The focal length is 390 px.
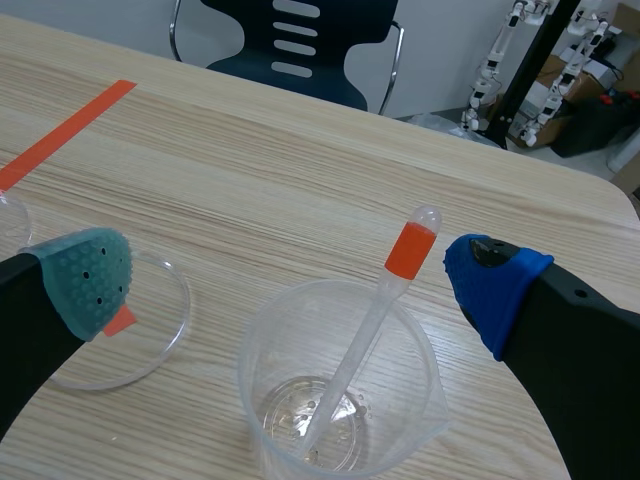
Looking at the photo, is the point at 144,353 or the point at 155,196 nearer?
the point at 144,353

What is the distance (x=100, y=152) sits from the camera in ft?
1.088

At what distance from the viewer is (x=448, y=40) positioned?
5.032 ft

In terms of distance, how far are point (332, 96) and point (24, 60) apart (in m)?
0.710

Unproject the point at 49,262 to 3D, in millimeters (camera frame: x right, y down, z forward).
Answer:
(-59, 5, 83)

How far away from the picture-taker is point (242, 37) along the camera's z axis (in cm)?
108.4

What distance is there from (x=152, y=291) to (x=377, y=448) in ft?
0.558

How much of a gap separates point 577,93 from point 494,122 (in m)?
0.485

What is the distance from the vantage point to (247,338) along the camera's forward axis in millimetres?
147

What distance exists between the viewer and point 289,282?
0.279 metres

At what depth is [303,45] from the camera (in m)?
1.004

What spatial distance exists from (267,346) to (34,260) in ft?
0.368

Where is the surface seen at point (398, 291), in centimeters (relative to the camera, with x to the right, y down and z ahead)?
(3.0, 2.2, 16.2)

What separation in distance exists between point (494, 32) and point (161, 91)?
5.167 ft

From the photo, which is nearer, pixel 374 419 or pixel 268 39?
pixel 374 419

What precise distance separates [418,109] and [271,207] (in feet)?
5.416

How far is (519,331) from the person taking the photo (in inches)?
3.56

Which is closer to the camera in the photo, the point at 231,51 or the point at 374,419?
the point at 374,419

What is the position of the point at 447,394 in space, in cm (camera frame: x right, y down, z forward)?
(7.6, 9.9, 24.5)

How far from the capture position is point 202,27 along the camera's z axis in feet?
3.441

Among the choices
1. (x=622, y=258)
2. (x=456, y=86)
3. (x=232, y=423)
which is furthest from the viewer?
(x=456, y=86)

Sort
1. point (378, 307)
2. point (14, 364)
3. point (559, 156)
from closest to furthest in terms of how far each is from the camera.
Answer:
1. point (14, 364)
2. point (378, 307)
3. point (559, 156)

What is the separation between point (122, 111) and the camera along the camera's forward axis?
0.371 metres
